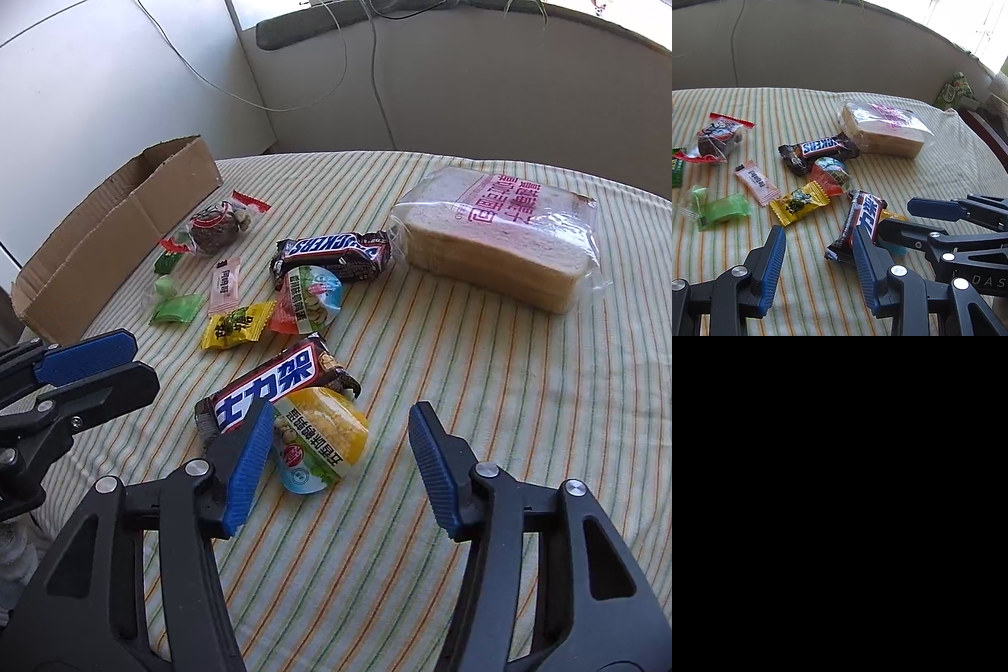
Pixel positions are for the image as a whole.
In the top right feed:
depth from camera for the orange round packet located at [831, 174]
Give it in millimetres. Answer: 194 millimetres
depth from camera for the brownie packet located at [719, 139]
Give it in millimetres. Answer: 175 millimetres
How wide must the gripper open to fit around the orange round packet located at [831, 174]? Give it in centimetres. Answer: 4.0 centimetres
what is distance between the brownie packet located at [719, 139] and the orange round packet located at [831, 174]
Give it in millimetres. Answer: 108 millimetres
